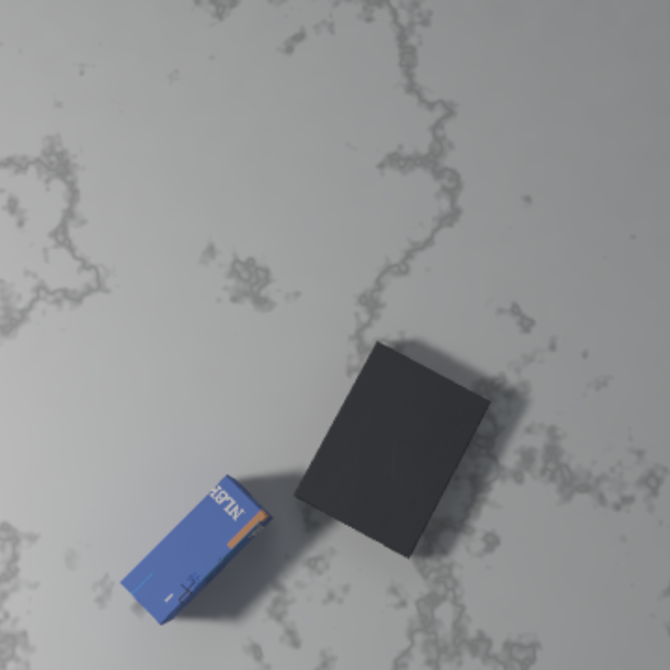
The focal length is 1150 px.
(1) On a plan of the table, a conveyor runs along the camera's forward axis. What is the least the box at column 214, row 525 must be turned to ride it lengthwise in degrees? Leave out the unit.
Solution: 46
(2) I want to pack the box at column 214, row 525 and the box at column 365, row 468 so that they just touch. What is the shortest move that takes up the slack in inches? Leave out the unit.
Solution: 0.5
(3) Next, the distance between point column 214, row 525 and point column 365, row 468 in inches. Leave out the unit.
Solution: 2.6
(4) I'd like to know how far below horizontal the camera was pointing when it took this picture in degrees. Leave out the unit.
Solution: 80
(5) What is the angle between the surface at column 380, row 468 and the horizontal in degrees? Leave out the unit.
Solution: 0
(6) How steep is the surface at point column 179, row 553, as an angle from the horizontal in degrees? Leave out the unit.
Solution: 0
